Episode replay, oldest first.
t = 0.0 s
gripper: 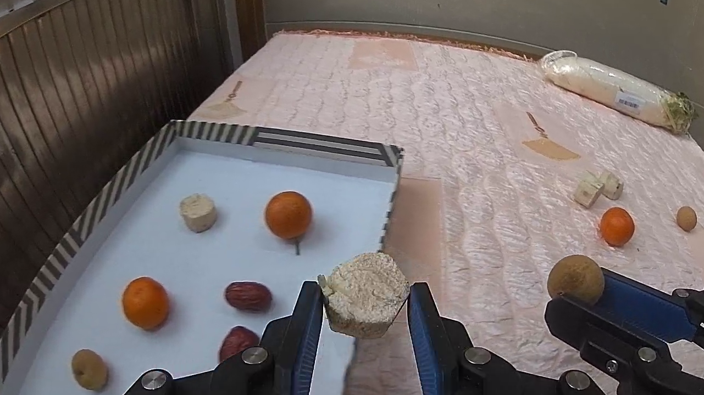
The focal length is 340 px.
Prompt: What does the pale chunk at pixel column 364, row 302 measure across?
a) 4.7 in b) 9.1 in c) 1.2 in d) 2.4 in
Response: c

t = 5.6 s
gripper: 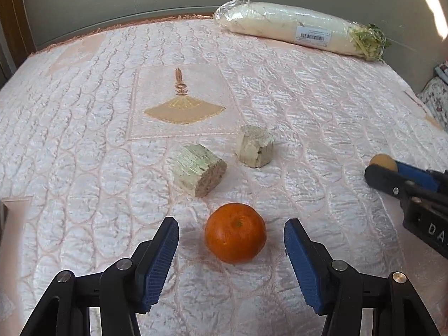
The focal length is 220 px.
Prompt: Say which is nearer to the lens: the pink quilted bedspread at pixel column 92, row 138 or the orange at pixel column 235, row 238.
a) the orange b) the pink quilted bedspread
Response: a

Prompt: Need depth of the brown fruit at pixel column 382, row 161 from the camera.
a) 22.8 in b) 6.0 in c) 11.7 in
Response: b

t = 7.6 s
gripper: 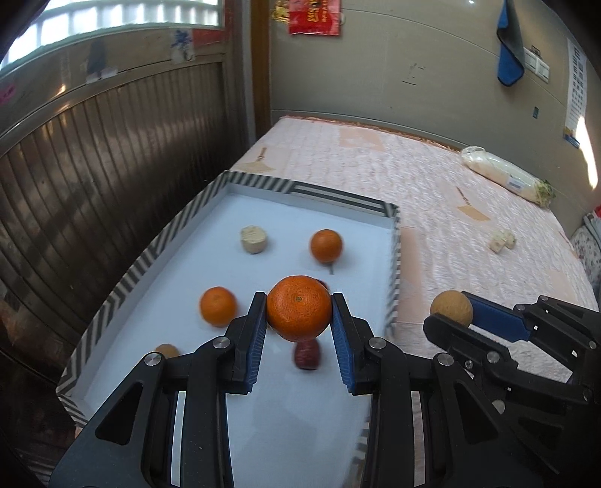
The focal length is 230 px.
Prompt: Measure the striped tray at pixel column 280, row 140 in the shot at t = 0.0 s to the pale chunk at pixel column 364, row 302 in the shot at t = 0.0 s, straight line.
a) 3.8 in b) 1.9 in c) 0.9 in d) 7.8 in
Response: d

